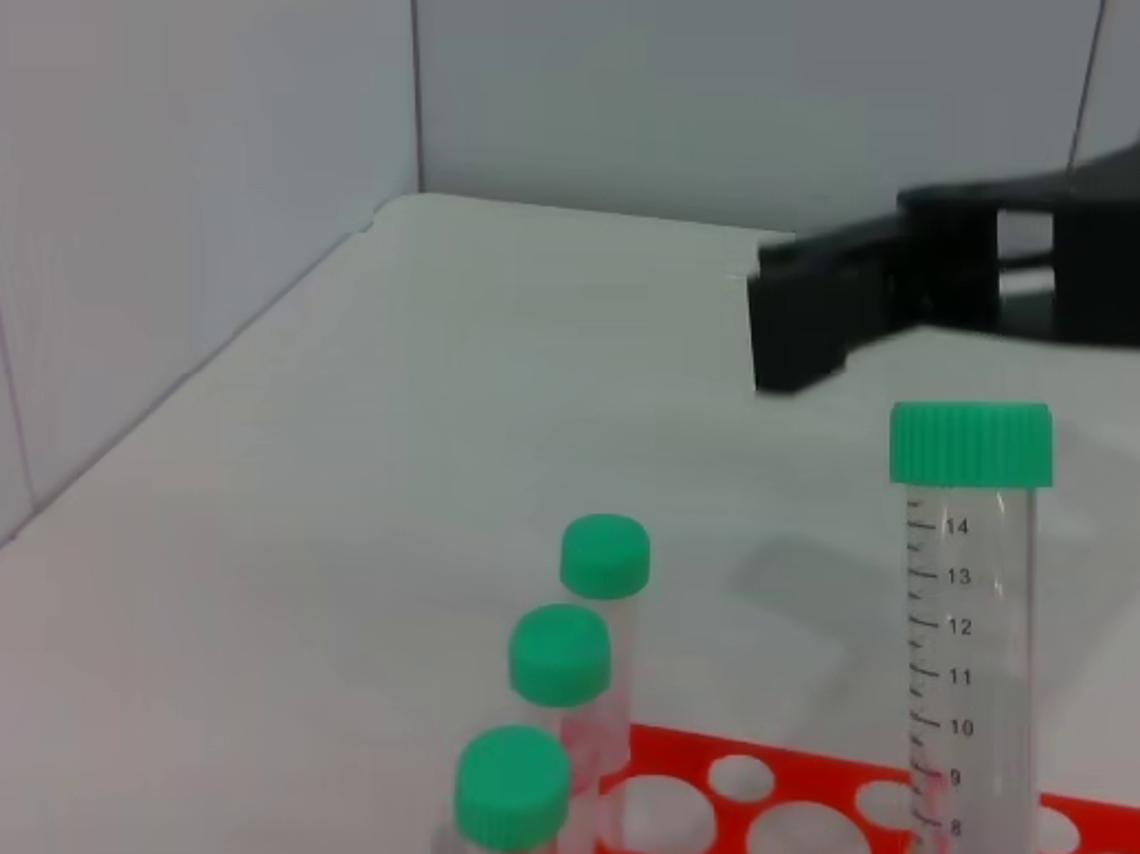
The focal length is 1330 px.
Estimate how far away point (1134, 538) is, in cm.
52.4
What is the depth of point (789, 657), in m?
0.45
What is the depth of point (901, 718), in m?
0.43
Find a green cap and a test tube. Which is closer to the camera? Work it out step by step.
Green cap: pixel (515, 771), depth ≈ 23.9 cm
Test tube: pixel (559, 646), depth ≈ 26.9 cm
Compare the depths: 23.9 < 26.9
Closer to the camera: green cap
